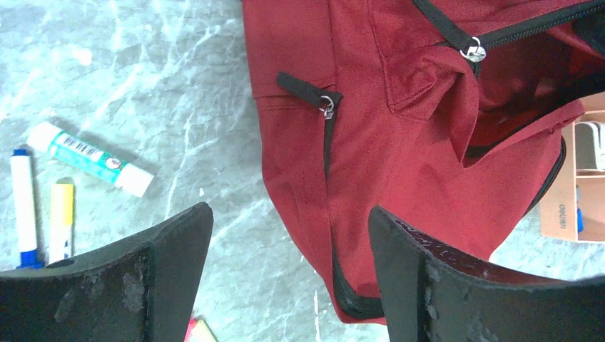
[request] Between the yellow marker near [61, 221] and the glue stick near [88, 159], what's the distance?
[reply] 51 mm.
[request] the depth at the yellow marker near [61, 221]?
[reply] 221 mm.
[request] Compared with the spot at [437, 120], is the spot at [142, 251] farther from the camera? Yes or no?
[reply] No.
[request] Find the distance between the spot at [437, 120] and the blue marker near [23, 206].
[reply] 310 mm.
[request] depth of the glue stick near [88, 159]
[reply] 216 mm.
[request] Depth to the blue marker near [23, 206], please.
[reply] 213 mm.
